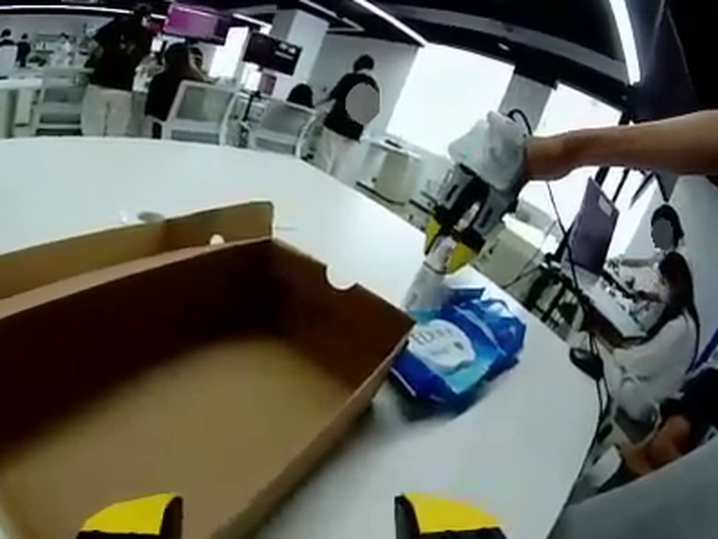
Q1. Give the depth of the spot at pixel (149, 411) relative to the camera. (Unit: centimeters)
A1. It's 22.1 centimeters away.

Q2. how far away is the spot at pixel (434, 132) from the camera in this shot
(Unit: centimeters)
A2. Looks like 523.4 centimeters.

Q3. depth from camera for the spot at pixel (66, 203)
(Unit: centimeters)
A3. Roughly 43.6 centimeters from the viewpoint.

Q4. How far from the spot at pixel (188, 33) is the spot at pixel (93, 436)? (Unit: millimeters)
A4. Around 3475 millimeters, point to point.

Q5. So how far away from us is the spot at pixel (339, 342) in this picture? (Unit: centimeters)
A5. Looks like 33.2 centimeters.

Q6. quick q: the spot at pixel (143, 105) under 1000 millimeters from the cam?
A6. nope

